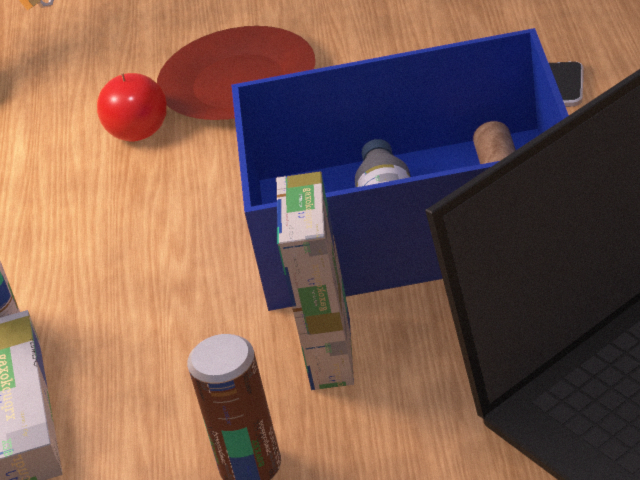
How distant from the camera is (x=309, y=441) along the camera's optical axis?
1.311m

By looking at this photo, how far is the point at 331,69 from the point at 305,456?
1.333 ft

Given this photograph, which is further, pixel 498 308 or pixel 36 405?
pixel 36 405

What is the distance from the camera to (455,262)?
120.6 cm

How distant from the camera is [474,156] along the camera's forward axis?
156.3cm

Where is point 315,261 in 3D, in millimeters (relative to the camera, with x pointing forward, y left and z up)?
(1258, 4, -17)

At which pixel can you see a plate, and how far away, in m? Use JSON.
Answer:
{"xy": [227, 63], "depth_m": 1.757}

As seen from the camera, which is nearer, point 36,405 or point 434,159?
point 36,405

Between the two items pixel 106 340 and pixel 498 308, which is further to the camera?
pixel 106 340

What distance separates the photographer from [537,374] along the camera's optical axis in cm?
130.9

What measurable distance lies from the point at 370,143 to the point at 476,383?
352 mm

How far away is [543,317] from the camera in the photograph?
1.290 metres

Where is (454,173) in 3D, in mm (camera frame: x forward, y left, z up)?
(1360, -118, 58)

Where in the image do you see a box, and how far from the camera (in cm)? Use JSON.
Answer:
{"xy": [314, 280], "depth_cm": 127.2}

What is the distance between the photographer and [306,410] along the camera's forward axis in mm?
1338

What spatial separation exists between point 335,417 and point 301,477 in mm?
69

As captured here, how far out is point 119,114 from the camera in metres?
1.633

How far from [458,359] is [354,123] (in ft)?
1.011

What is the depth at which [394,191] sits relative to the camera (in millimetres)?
1366
